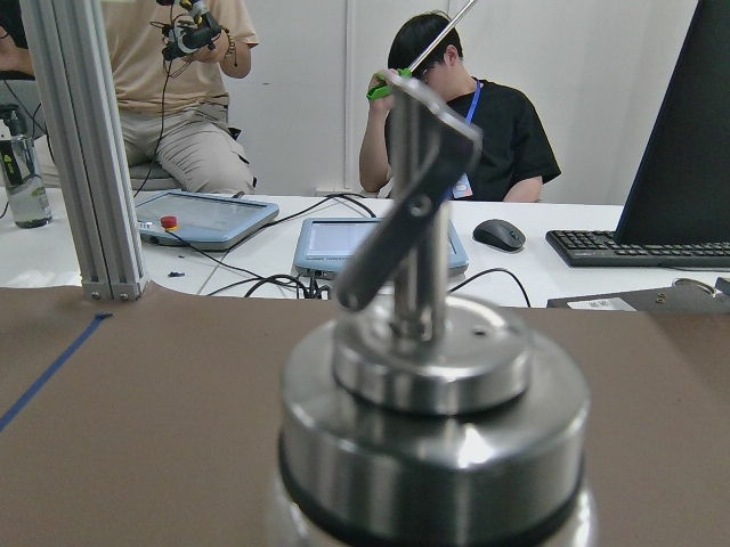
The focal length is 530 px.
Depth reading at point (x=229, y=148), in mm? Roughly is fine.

1455 mm.

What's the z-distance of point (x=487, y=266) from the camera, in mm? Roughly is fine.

946 mm.

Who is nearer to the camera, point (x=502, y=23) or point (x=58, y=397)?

Point (x=58, y=397).

